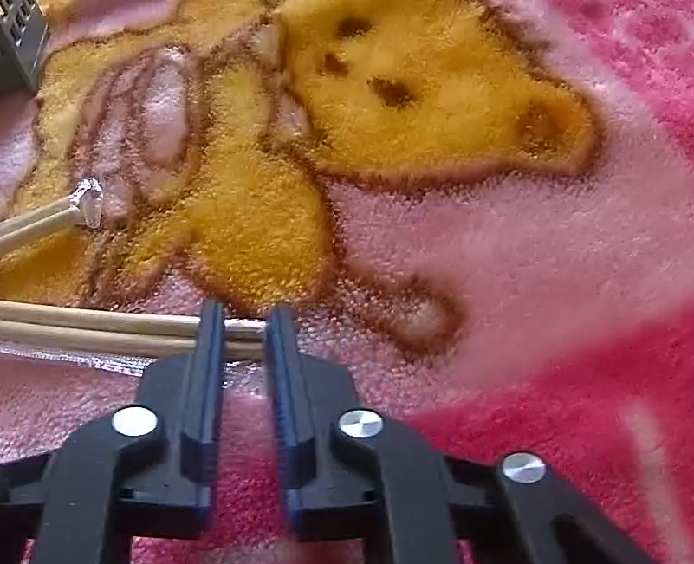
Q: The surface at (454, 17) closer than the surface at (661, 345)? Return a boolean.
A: False
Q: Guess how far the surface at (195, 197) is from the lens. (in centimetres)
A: 15.4 cm.
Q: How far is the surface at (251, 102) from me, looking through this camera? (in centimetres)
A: 17.3 cm.
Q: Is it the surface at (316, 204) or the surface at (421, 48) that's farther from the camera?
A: The surface at (421, 48).
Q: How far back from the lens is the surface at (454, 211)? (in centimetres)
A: 14.0 cm.
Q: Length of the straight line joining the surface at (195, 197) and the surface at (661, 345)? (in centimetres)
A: 13.6 cm.
